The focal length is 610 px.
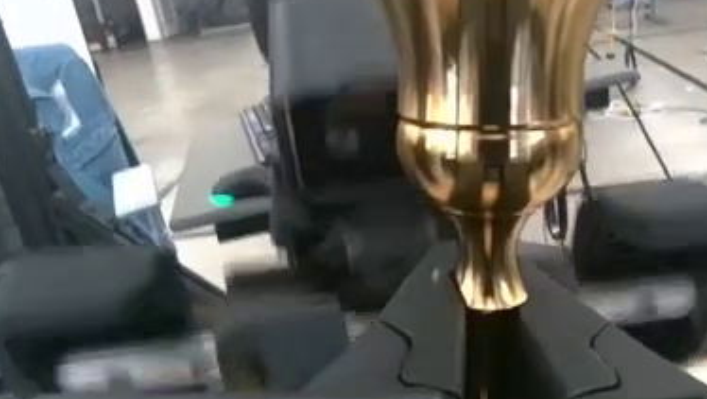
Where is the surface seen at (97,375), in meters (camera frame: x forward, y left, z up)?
(0.161, 0.062, -0.043)

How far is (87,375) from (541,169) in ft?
0.43

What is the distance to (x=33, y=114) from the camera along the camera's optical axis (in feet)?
1.81

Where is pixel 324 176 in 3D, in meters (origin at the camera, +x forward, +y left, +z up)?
(0.161, 0.007, 0.006)

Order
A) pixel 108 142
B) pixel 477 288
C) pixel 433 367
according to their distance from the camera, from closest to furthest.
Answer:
pixel 433 367 → pixel 477 288 → pixel 108 142

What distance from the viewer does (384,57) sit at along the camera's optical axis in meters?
0.14

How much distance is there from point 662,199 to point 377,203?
0.240 ft

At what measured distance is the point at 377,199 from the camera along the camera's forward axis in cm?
16.6

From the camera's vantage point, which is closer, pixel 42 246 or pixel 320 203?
pixel 320 203

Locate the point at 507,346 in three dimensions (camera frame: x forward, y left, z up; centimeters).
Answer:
(7.9, -2.0, -1.9)

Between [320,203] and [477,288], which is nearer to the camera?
[477,288]

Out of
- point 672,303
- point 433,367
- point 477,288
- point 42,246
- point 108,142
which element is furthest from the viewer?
point 108,142

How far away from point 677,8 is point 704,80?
126.2cm

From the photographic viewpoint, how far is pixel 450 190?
0.08 m

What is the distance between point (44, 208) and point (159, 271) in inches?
17.82

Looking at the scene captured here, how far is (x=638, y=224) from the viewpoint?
0.15 m

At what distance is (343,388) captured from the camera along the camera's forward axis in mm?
62

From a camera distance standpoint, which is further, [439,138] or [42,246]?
[42,246]

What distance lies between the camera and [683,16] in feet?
15.46

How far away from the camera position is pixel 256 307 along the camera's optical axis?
14.1cm

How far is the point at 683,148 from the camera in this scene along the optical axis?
3020 millimetres

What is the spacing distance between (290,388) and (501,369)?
0.202 feet

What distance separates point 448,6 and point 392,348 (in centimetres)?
4.0
